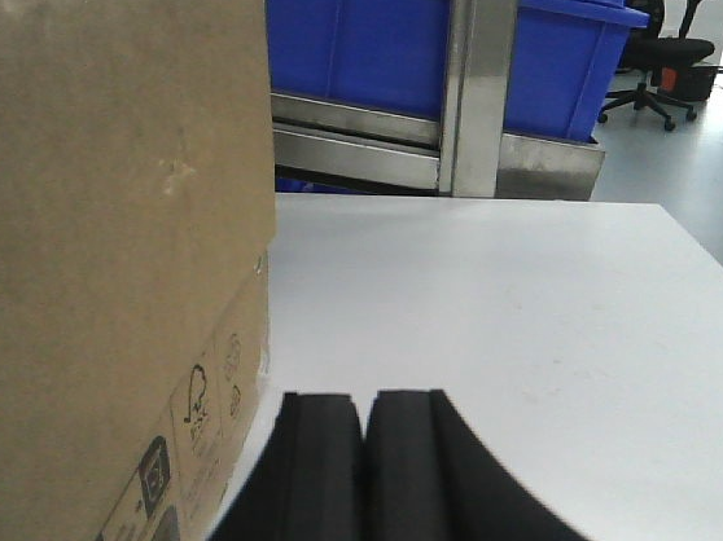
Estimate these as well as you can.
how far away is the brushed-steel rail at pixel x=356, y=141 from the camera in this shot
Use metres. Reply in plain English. The brushed-steel rail at pixel x=356, y=141 sits 0.700 m from the camera.
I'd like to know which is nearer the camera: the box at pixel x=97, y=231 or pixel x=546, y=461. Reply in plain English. From the camera's viewpoint, the closer of the box at pixel x=97, y=231 and pixel x=546, y=461 is the box at pixel x=97, y=231.
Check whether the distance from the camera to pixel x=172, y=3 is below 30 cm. Yes
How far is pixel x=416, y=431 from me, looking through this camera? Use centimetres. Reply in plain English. The camera is separated from pixel x=416, y=431 by 9.8 cm.
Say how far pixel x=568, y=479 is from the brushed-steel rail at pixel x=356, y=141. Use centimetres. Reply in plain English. The distance from pixel x=568, y=479 to the brushed-steel rail at pixel x=356, y=141 is 44.6 cm.
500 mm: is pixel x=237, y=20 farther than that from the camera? No
